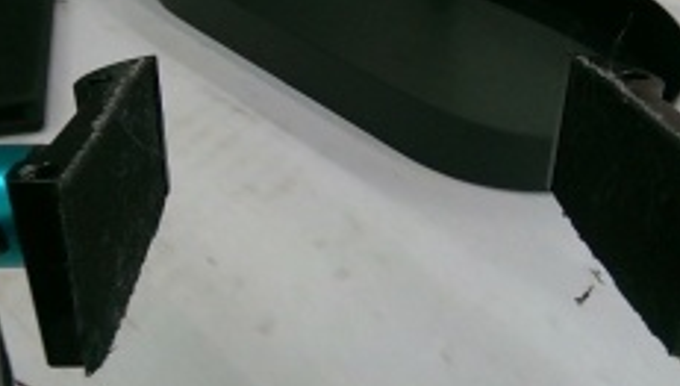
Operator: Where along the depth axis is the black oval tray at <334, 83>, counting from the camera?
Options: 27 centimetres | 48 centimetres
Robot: 27 centimetres
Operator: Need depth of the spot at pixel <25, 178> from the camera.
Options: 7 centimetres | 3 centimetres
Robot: 7 centimetres
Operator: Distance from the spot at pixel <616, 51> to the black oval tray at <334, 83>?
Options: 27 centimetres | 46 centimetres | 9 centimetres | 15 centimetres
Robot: 15 centimetres
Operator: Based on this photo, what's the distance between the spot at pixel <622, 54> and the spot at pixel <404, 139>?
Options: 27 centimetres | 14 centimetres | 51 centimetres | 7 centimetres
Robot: 14 centimetres
